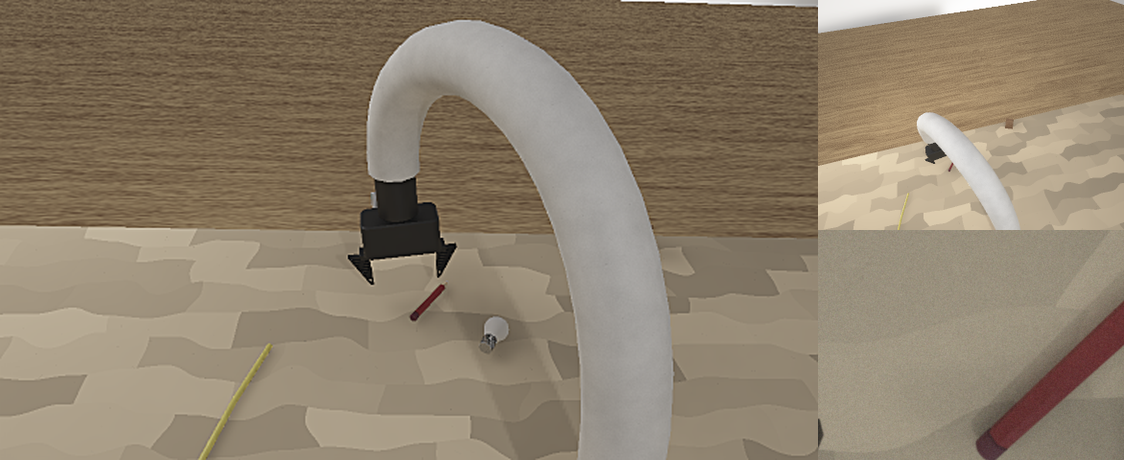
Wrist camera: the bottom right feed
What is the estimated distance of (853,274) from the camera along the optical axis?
0.094 meters

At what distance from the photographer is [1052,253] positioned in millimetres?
101

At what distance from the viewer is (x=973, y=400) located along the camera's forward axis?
0.127 m

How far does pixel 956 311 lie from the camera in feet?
0.347

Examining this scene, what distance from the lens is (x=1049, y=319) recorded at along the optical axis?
0.114 metres

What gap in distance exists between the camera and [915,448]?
0.136 metres

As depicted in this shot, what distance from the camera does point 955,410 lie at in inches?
5.06

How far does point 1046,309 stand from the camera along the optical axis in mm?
111

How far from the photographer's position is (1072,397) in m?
0.135
